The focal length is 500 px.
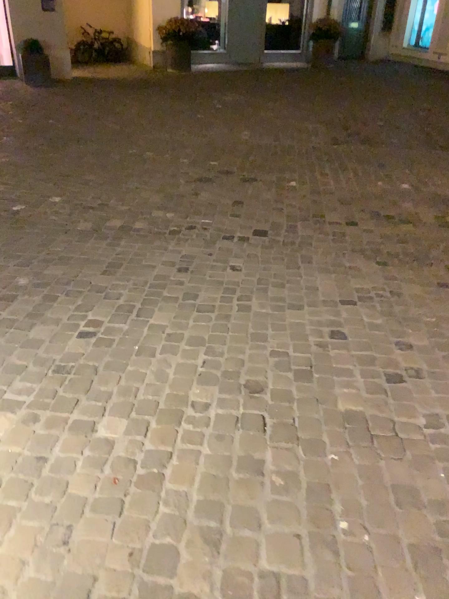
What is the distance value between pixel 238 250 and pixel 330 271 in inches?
24.7

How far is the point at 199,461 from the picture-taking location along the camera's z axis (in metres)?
1.71

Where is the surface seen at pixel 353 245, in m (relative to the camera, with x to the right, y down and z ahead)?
(0.90, -0.33, 3.46)

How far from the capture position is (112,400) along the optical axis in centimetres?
197

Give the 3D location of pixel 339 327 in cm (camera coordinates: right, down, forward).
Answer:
(58, 17, 250)

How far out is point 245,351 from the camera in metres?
2.30

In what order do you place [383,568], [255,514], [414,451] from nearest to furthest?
[383,568] < [255,514] < [414,451]

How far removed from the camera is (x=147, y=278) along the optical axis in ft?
9.58

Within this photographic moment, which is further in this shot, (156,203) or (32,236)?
(156,203)

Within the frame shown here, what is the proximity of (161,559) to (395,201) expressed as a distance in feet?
11.8

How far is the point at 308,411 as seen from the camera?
1951 mm

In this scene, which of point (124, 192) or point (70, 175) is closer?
point (124, 192)

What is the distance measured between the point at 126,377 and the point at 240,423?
55 centimetres

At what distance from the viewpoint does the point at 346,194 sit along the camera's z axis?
171 inches

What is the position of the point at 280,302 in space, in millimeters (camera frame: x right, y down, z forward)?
(313, 48, 2725)

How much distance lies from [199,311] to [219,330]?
208 millimetres

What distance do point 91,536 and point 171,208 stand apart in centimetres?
289

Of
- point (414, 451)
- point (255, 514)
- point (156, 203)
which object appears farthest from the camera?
point (156, 203)

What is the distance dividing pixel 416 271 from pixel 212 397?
1.79 meters

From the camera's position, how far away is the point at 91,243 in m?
3.35

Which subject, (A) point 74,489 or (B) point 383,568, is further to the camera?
(A) point 74,489

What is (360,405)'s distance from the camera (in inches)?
78.6

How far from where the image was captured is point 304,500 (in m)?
1.59
